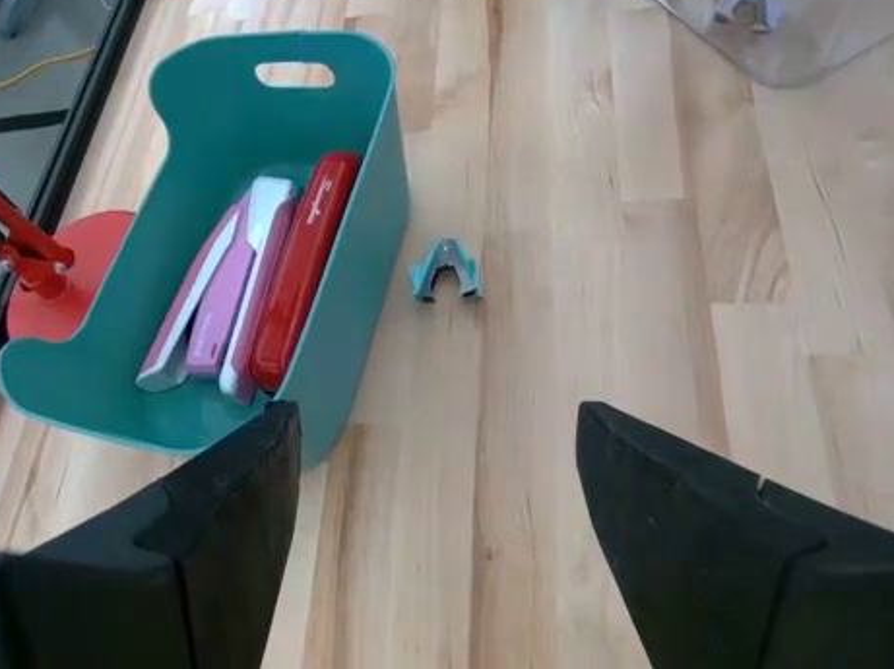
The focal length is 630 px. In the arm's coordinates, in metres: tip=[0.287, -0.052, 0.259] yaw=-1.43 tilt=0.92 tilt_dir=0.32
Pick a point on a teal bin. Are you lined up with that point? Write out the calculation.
Teal bin: pixel (251, 128)
Spot straight below the gripper: (527, 617)
Error right in the picture ~ -0.162 m
Error up in the picture ~ 0.334 m
Picture right, in the arm's axes = (cos(yaw), sin(yaw)) = (cos(-1.43), sin(-1.43)) = (0.140, -0.990)
Picture up, in the arm's axes = (-sin(yaw), cos(yaw)) = (0.990, 0.140)
Move = error right * picture right + error up * picture up = -0.162 * (0.140, -0.990) + 0.334 * (0.990, 0.140) = (0.308, 0.207) m
Goal = tip + move = (0.287, -0.052) + (0.308, 0.207) = (0.595, 0.155) m
Distance to move = sqrt(0.308**2 + 0.207**2) = 0.371 m
Lined up (within 0.02 m)? 0.371 >= 0.02, so no
